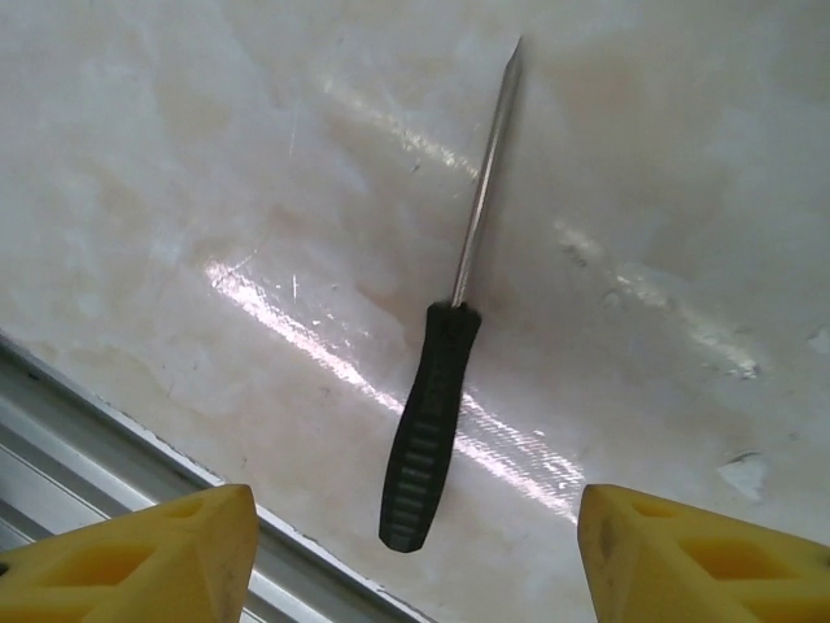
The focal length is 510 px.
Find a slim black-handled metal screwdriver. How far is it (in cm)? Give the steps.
Pixel: (431, 421)
Edges: (396, 551), (522, 62)
Size in pixels = √((522 − 396)² + (551 − 62)²) = 505 px
Real size ≈ 14.3 cm
Depth = focal length × real size ÷ size in pixels = 510 × 14.3 ÷ 505 = 14.4 cm
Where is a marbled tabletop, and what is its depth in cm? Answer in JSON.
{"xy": [196, 156], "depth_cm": 15.4}
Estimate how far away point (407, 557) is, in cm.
17.0
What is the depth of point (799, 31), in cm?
12.2
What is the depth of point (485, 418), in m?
0.155
